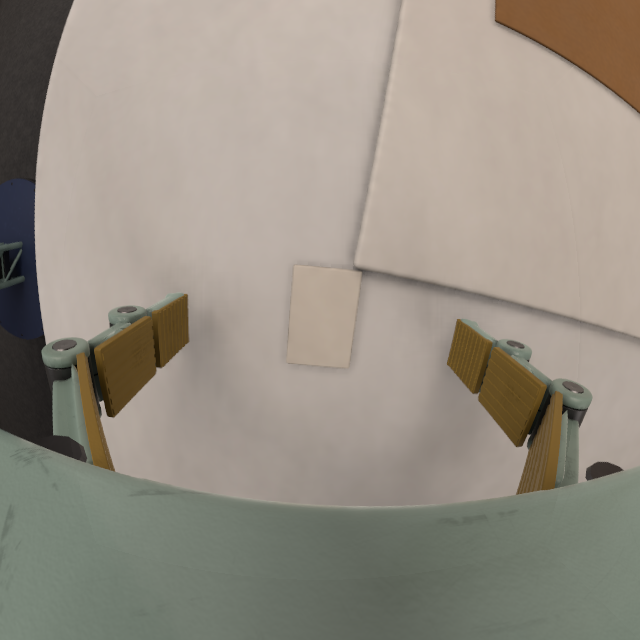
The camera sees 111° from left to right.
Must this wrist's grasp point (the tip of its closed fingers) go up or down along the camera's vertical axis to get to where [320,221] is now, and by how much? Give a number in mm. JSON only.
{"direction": "up", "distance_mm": 70}

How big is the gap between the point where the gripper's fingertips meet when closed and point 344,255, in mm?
52

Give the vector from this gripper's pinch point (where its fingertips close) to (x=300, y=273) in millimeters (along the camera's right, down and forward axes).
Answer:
(-14, -37, 11)

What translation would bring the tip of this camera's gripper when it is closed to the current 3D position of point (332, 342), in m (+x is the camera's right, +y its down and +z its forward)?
(0.007, 0.008, 0.025)

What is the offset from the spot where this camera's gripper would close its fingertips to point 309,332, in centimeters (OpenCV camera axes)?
(-0.9, 0.1, 2.3)

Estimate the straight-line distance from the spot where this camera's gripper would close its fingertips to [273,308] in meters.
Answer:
0.042

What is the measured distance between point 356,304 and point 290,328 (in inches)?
1.85

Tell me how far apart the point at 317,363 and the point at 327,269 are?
66 mm

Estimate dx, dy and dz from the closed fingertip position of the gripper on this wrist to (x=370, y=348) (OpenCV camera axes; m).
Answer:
(0.034, 0.013, 0.030)

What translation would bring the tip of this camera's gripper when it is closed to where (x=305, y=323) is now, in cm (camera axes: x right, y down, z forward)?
(-1.1, -0.5, 2.1)

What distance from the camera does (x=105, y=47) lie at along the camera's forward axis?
0.155m

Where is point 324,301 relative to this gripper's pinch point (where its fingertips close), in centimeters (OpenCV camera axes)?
(0.1, -1.9, 1.7)

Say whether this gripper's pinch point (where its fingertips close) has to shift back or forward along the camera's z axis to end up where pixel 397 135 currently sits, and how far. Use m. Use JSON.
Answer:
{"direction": "back", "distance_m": 0.021}

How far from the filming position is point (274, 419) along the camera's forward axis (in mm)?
248

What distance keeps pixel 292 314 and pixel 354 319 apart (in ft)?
0.136

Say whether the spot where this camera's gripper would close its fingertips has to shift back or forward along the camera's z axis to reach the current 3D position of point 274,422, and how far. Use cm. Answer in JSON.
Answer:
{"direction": "forward", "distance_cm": 4.9}

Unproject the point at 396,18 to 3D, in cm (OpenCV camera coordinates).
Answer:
(5.3, -20.9, 15.8)

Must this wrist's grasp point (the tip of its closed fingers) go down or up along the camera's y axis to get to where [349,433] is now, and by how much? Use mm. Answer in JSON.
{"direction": "down", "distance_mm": 83}

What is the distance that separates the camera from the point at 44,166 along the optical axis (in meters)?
0.183

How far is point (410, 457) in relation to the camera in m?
0.262
